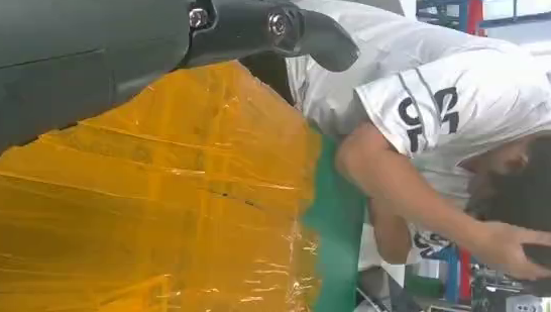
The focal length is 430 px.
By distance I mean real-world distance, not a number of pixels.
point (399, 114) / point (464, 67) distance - 13.4 centimetres
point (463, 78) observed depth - 68.0 centimetres
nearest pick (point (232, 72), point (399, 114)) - point (232, 72)
